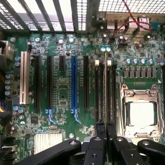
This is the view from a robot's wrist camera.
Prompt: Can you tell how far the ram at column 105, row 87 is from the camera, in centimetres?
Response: 25.4 centimetres

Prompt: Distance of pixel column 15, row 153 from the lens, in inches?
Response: 9.9 inches

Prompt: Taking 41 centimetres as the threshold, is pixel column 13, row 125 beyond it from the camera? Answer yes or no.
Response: no

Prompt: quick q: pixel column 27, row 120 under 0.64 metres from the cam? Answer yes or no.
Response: yes

